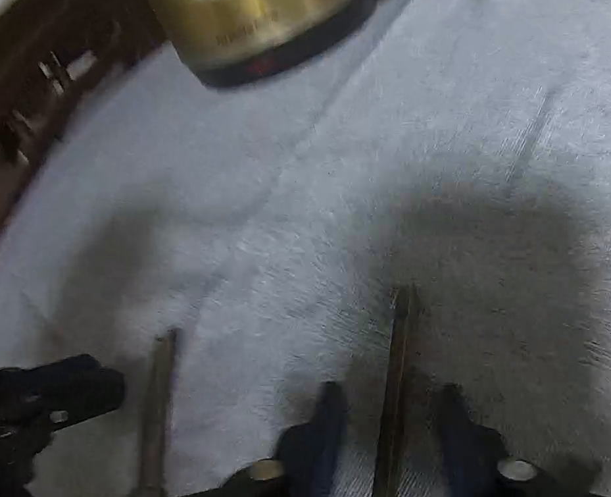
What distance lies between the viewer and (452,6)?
0.227 meters

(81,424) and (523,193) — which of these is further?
(81,424)

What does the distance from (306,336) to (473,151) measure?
0.340 feet

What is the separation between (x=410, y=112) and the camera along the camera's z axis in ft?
0.612

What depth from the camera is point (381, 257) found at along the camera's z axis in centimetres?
15.2

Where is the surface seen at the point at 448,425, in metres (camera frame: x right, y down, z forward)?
(0.035, 0.044, 0.089)

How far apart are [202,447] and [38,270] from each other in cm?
24.0

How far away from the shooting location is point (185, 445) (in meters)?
0.149

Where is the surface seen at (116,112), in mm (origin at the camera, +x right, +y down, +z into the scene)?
(-197, -139, 364)

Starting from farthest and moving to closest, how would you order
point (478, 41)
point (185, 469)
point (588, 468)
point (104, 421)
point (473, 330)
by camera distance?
point (478, 41), point (104, 421), point (185, 469), point (473, 330), point (588, 468)

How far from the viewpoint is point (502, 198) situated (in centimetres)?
14.3

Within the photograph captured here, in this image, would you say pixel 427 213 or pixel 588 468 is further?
pixel 427 213

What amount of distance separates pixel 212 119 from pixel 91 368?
0.174m

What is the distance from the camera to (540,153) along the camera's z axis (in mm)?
145

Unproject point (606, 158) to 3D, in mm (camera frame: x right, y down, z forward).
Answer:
(122, -42, 131)

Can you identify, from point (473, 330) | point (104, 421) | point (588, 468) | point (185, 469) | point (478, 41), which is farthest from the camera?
point (478, 41)

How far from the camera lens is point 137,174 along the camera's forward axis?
27.2cm

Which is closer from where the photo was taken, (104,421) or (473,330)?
(473,330)

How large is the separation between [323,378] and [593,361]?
0.093 metres

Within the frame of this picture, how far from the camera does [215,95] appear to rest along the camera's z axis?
27.9 centimetres

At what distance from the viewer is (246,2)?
21.1cm

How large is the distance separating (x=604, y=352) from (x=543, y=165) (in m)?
0.080

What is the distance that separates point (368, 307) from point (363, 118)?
0.102 metres
